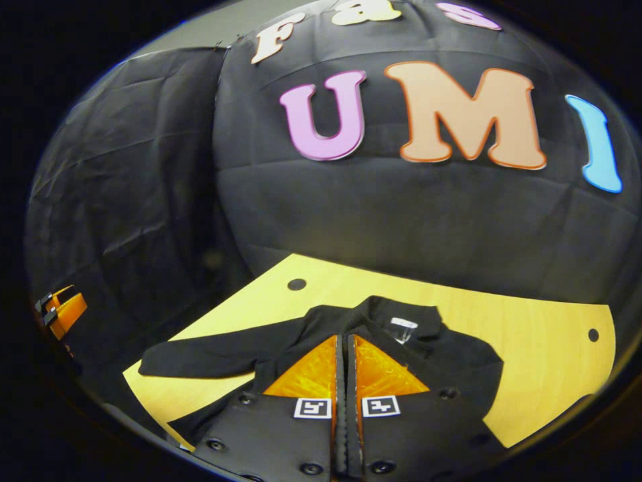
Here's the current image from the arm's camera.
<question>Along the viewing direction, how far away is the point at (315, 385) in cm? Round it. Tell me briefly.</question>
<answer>Estimated at 7 cm.</answer>
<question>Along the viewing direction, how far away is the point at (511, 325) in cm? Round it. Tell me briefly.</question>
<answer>Estimated at 27 cm.</answer>
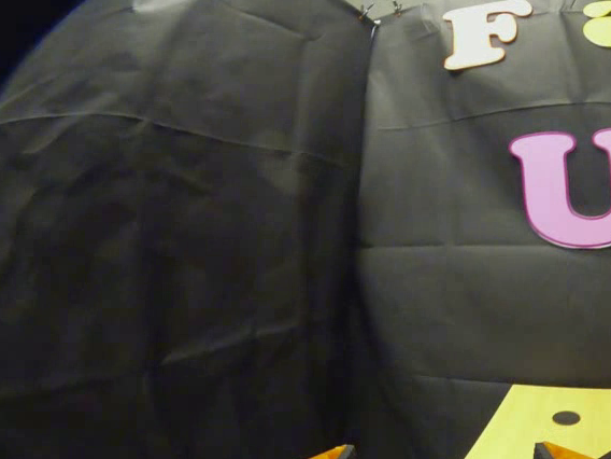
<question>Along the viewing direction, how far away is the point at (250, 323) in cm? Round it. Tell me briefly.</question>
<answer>Estimated at 61 cm.</answer>
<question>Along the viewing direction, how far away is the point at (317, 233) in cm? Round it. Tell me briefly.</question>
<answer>Estimated at 78 cm.</answer>
